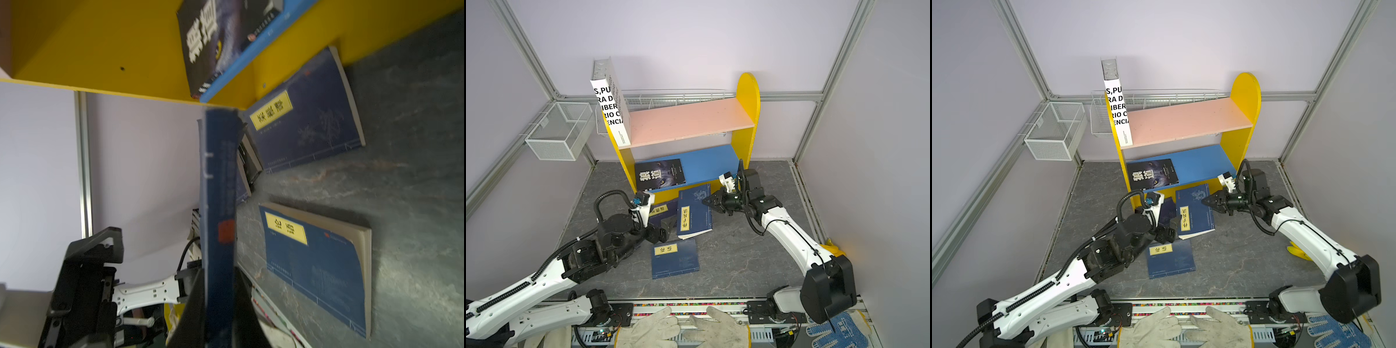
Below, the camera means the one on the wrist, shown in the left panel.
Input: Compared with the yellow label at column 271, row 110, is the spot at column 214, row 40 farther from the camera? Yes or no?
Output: No.
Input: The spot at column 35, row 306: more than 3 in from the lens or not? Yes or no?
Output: Yes.
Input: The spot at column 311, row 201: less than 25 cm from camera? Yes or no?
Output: No.
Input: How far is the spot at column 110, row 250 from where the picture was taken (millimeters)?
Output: It's roughly 242 mm from the lens.
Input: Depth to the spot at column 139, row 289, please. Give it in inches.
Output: I'd say 19.1 in.
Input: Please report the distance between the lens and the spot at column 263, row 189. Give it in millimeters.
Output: I'd say 433 mm.
